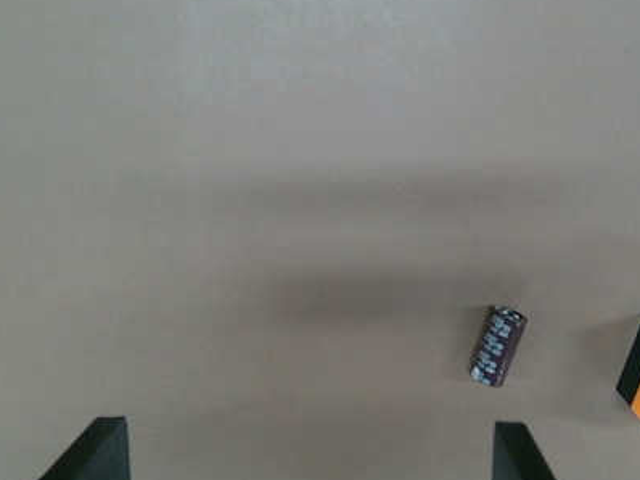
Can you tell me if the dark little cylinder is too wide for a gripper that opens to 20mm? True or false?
True
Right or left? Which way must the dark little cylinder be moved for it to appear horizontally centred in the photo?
Left
